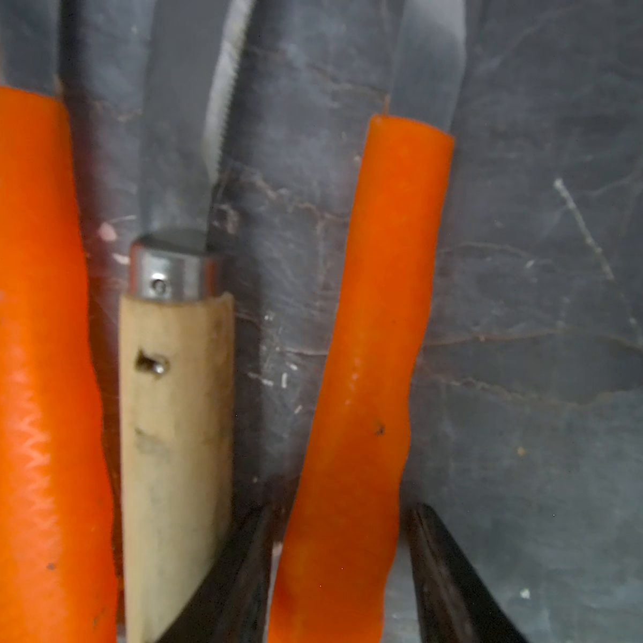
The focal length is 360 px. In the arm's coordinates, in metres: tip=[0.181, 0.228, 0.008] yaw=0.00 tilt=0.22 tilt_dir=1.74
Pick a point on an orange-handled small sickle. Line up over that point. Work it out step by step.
Orange-handled small sickle: at (53, 597)
Where the gripper would land: (345, 526)
Offset right in the image ≈ -0.067 m
Offset up in the image ≈ -0.006 m
Image right, in the arm's axes = (cos(yaw), sin(yaw)) = (cos(0.00), sin(0.00)) = (1.000, 0.000)
Image up, in the arm's axes = (-sin(yaw), cos(yaw)) = (0.000, 1.000)
Move = offset right * image right + offset up * image up = -0.067 * (1.000, 0.000) + (-0.006) * (0.000, 1.000) = (-0.067, -0.006) m
Target = tip + move = (0.181, 0.228) + (-0.067, -0.006) = (0.114, 0.222) m
Distance to move = sqrt((-0.067)^2 + (-0.006)^2) = 0.067 m
Lined up to begin with (within 0.02 m)? 0.067 >= 0.02, so no
